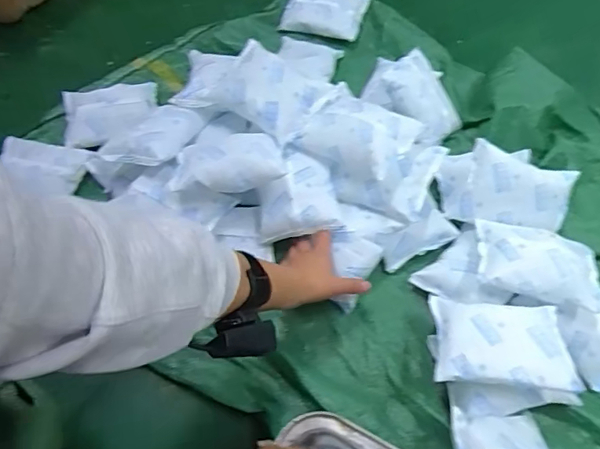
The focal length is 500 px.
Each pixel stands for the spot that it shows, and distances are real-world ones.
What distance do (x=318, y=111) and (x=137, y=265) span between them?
1.381 ft

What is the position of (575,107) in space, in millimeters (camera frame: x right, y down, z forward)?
(453, -193, 824)

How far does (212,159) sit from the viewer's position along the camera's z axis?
2.099ft

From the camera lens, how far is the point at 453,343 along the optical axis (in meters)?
0.582

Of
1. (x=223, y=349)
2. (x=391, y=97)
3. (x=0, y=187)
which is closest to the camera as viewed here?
(x=0, y=187)

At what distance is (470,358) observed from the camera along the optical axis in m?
0.564

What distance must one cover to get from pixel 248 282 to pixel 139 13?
0.754 metres

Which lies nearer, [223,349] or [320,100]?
[223,349]

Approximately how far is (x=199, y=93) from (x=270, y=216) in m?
0.211

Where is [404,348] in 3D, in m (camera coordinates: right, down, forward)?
(0.138, 0.166, 0.666)

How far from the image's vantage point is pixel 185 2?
3.358 ft

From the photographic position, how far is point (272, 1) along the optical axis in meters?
0.982

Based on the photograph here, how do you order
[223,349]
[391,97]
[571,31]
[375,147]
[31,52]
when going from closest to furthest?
[223,349] < [375,147] < [391,97] < [31,52] < [571,31]

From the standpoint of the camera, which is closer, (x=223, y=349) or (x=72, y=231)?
(x=72, y=231)

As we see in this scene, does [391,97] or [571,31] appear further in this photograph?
[571,31]

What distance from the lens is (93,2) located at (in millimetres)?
995

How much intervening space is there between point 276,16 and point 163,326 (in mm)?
770

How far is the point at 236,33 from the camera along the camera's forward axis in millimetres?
931

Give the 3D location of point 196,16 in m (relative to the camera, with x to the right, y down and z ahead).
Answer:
(-0.212, -0.426, 1.028)

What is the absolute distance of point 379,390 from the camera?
2.095 ft

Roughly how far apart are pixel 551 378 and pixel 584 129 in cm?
46.6

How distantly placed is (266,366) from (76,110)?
1.675 ft

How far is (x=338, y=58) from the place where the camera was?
921 mm
